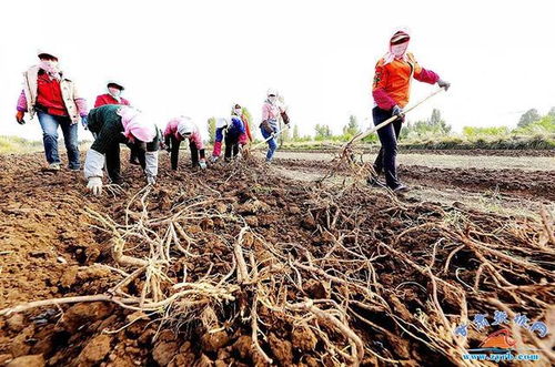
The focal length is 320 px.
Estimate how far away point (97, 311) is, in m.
1.493
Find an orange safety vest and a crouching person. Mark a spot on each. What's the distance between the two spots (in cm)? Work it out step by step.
Orange safety vest: at (396, 78), depth ≈ 339.6 cm
Crouching person: at (111, 140), depth ≈ 322.7 cm
Offset in the image plane ≈ 298.7 cm
Depth offset = 339.6 - 322.7 = 16.9 cm
Distance = √(offset in the image plane² + depth offset²) = √(298.7² + 16.9²) = 299.2 cm
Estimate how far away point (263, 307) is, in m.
1.454
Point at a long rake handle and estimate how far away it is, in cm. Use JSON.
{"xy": [389, 120], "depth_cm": 326.0}
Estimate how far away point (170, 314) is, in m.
1.467
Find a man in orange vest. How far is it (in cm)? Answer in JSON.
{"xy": [395, 102], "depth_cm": 343.4}
